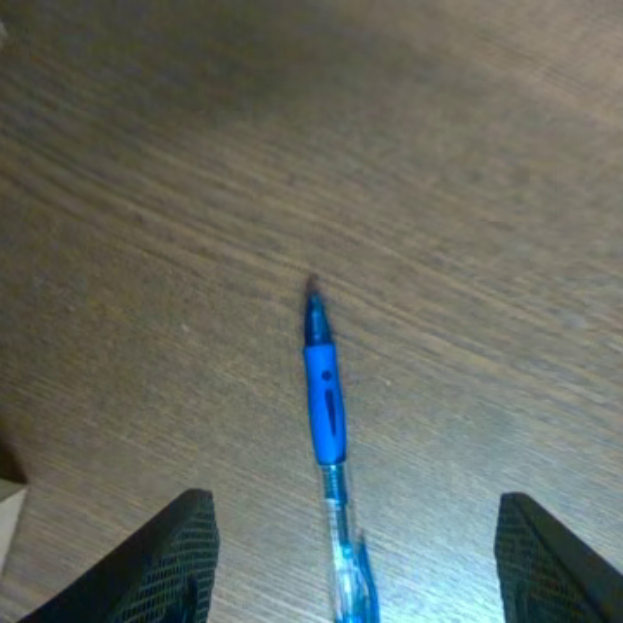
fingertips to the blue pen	0.00 meters left, then 0.10 meters down, then 0.07 meters forward
